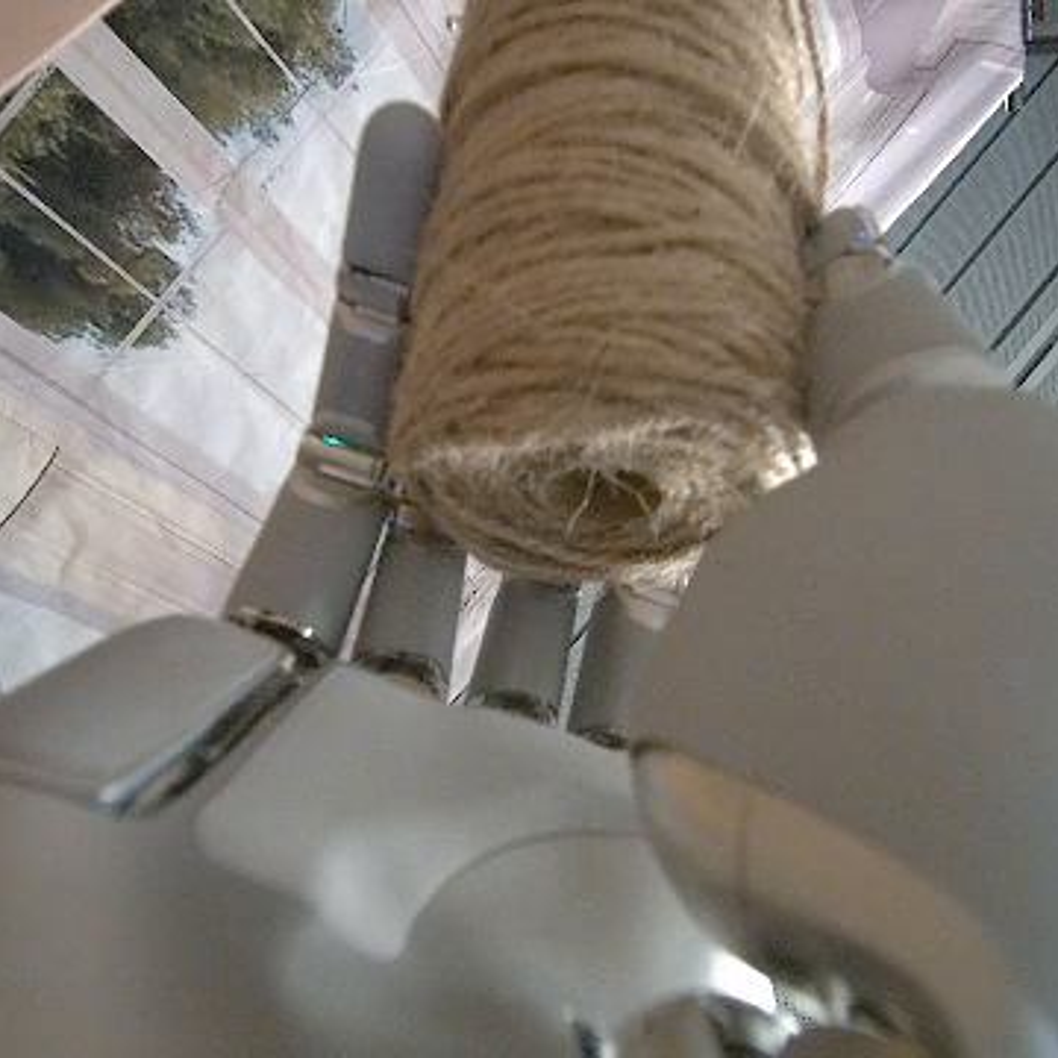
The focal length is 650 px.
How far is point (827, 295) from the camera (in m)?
0.095
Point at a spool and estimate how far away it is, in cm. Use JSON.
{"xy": [618, 268], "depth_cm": 8.5}
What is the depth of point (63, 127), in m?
0.456
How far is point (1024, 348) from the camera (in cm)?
147.7
